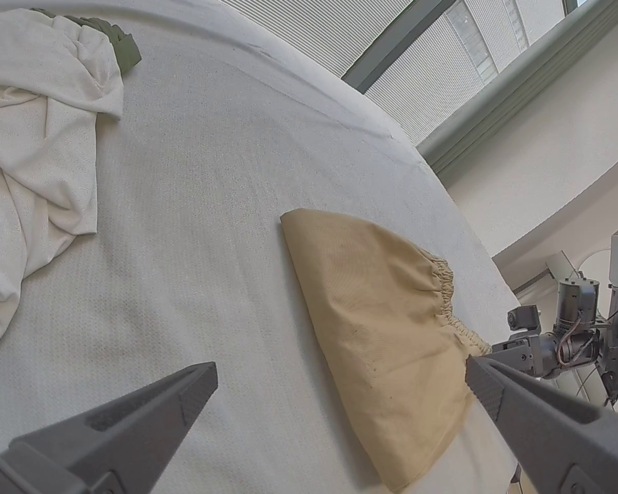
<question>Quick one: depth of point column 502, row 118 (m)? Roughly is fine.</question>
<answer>1.48m</answer>
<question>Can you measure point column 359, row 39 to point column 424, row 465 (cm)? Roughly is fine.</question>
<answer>155cm</answer>
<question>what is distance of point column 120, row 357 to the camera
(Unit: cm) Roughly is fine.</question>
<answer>13cm</answer>
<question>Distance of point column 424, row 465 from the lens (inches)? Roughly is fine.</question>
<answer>6in</answer>
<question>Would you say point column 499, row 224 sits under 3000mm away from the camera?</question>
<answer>Yes</answer>
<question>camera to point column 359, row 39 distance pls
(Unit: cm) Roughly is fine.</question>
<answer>111cm</answer>
